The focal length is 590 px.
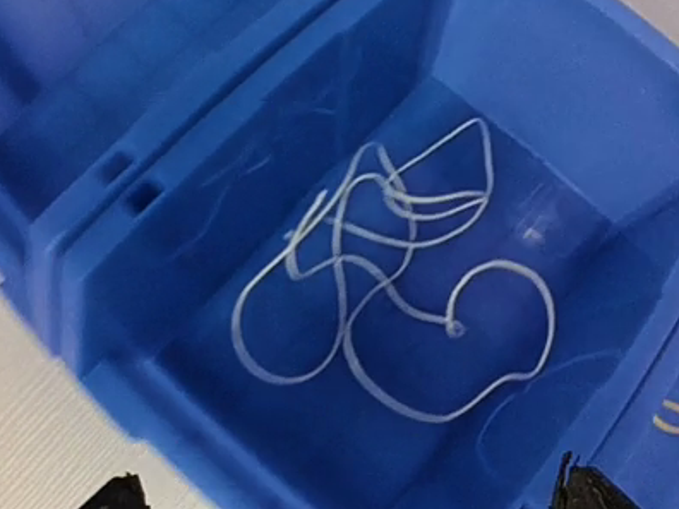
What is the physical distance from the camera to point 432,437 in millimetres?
255

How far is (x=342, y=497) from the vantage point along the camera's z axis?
24.8cm

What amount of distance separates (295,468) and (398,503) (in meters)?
0.048

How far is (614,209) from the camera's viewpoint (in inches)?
10.89

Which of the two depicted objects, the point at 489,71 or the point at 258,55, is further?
the point at 489,71

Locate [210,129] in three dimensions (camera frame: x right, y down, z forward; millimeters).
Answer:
(-39, -37, 172)

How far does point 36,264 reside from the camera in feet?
0.546

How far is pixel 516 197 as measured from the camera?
0.288 m

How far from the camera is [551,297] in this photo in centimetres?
27.4

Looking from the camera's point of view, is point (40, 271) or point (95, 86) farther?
point (95, 86)

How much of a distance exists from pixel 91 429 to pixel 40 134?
155mm

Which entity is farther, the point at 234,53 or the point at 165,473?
the point at 165,473

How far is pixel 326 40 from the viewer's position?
7.16 inches

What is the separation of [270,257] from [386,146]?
0.267 feet

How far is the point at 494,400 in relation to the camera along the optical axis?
0.813 feet

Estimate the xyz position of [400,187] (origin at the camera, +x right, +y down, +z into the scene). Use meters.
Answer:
(0.030, -0.033, 0.287)

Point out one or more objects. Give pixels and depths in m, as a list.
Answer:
- blue bin (78, 264): 0.159 m

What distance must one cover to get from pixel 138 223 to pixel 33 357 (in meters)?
0.144
